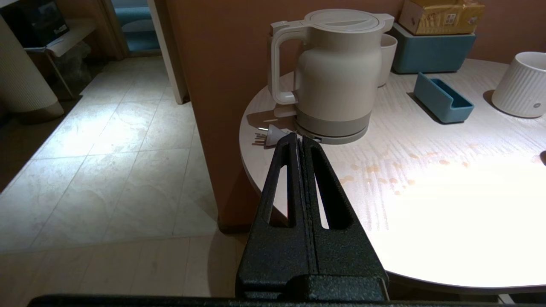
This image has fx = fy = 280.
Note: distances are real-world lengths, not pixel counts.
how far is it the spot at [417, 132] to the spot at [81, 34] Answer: 8.4ft
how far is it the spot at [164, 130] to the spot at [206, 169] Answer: 1.6ft
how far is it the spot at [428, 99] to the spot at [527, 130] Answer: 0.6ft
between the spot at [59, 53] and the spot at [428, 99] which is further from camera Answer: the spot at [59, 53]
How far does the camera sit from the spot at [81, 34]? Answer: 7.0ft
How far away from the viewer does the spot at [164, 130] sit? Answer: 5.8ft
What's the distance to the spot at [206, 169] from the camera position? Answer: 4.9ft
